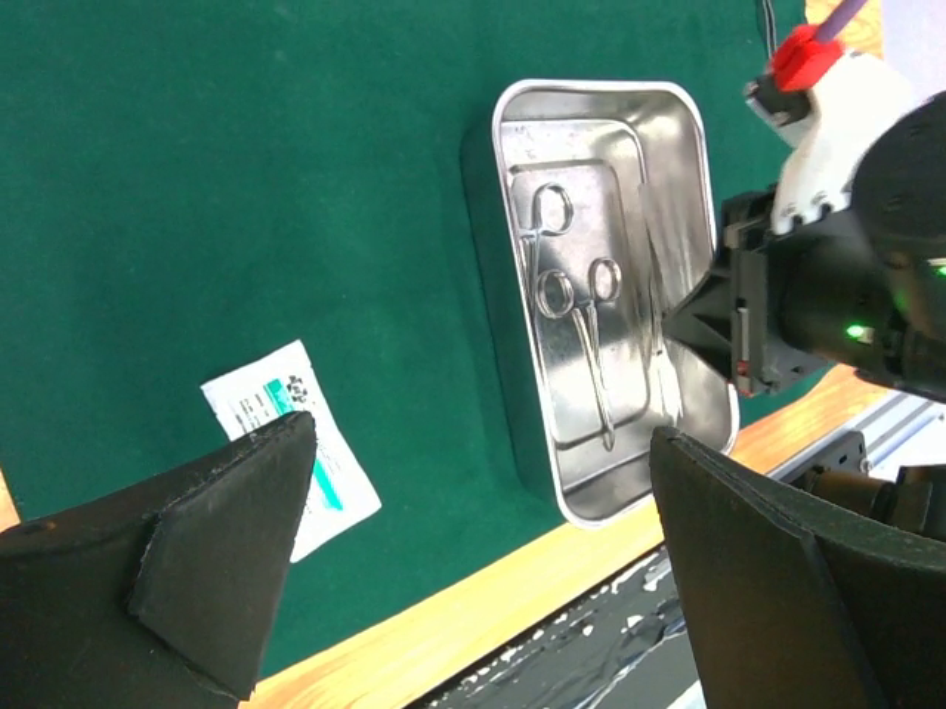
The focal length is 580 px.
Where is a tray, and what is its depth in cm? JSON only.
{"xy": [586, 176], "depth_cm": 36.2}
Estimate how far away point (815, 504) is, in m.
0.092
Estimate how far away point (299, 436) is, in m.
0.136
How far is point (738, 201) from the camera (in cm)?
26.8
